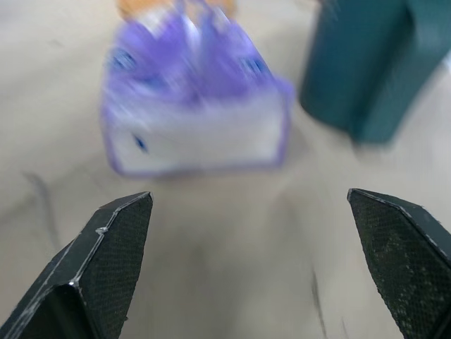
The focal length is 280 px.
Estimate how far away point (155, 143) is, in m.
0.139
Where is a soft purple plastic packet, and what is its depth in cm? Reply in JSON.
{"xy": [193, 106], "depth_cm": 13.2}
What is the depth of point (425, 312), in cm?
6.3
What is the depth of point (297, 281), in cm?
12.0
